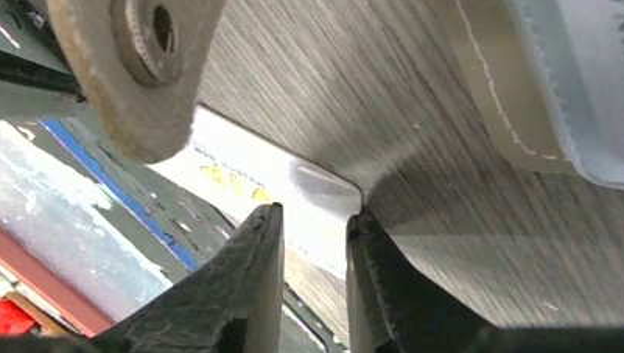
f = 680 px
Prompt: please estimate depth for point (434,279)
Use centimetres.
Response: Approx. 15 centimetres.

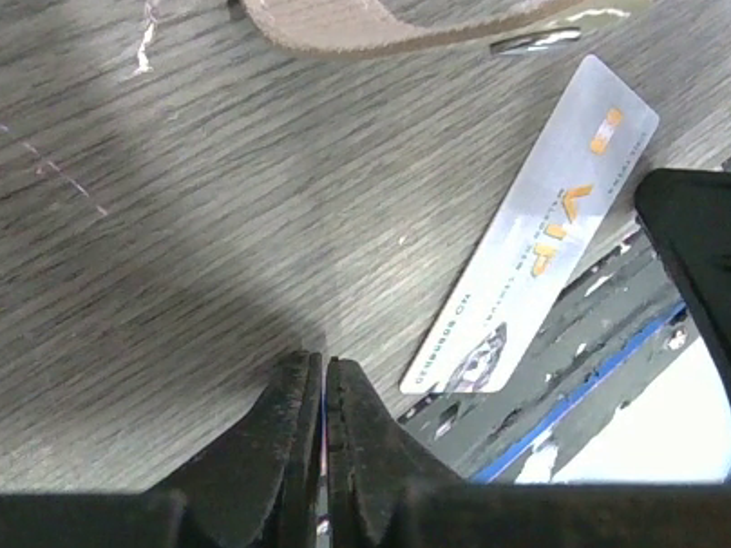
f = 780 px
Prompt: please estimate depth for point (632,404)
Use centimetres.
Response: Approx. 33 centimetres.

